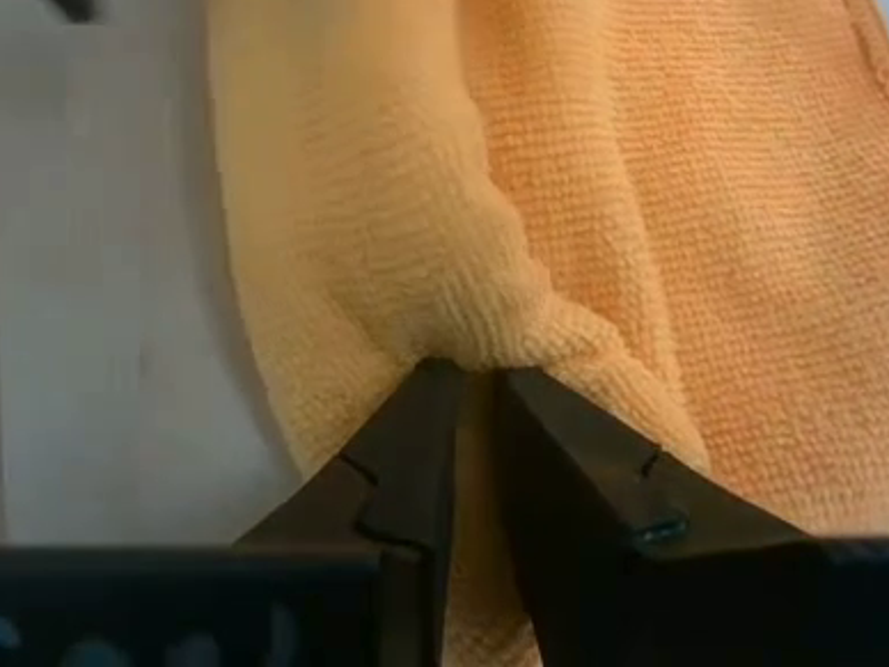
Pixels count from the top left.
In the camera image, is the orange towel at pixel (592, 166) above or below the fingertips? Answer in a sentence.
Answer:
The orange towel at pixel (592, 166) appears above the fingertips in the camera image.
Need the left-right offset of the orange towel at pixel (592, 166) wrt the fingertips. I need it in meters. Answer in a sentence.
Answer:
It's 0.020 metres to the right.
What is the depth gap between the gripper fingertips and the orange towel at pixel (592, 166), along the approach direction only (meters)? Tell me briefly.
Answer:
0.020 metres.
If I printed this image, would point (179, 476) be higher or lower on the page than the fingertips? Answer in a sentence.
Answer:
Point (179, 476) is lower in the image.
